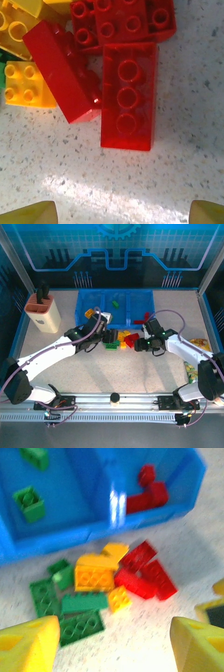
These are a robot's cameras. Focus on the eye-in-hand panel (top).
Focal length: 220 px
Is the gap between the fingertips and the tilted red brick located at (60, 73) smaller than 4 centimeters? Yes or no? No
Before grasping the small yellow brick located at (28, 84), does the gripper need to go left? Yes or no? Yes
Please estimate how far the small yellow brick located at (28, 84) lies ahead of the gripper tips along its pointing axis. 8.3 centimeters
